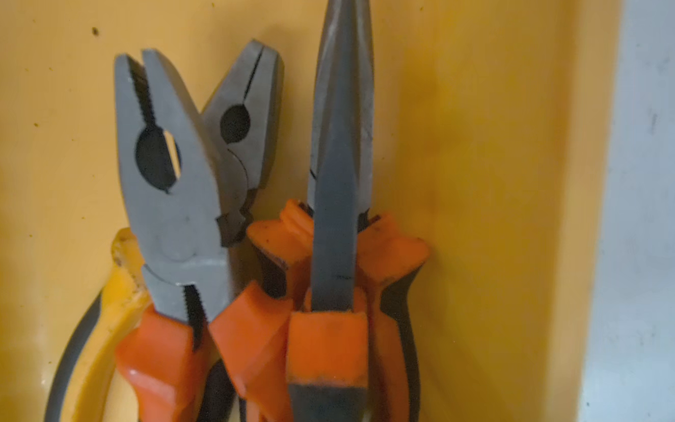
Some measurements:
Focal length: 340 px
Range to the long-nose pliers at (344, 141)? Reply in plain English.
The long-nose pliers at (344, 141) lies at roughly 80 mm from the camera.
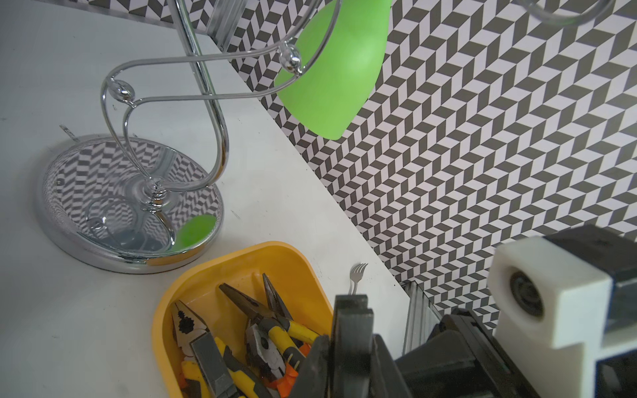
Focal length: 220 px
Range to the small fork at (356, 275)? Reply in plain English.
The small fork at (356, 275) lies at roughly 440 mm from the camera.
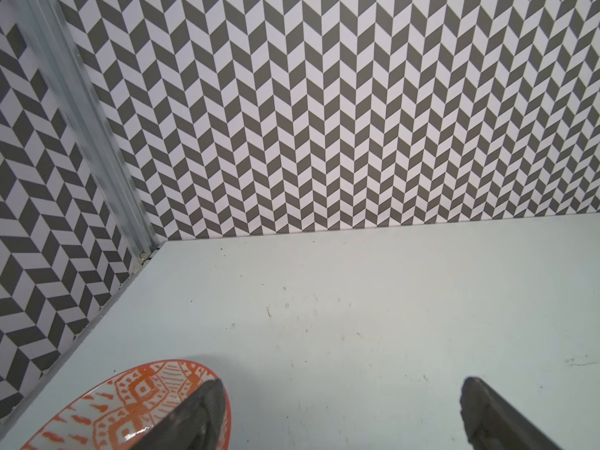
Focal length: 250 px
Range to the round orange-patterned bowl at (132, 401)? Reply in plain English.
The round orange-patterned bowl at (132, 401) lies at roughly 220 mm from the camera.
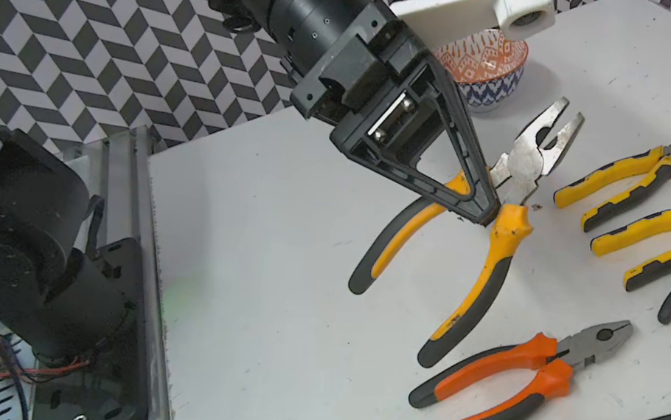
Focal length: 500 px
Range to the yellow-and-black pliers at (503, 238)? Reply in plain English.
The yellow-and-black pliers at (503, 238) lies at roughly 237 mm from the camera.
